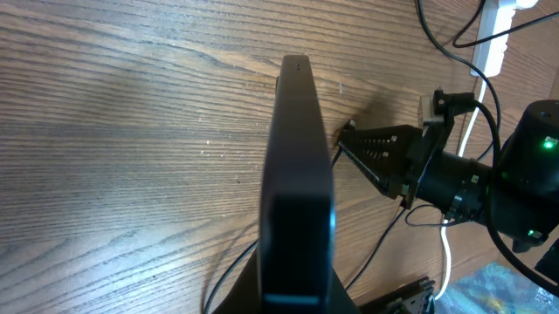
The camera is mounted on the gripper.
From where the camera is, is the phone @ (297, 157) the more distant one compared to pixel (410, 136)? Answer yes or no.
No.

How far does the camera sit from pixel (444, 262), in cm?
~63.6 centimeters.

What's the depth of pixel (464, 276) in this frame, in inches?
~28.6 inches.

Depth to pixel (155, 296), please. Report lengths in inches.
~10.9 inches.

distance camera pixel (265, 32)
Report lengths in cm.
~27.0 centimeters.

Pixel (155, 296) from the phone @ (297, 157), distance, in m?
~0.286 meters.

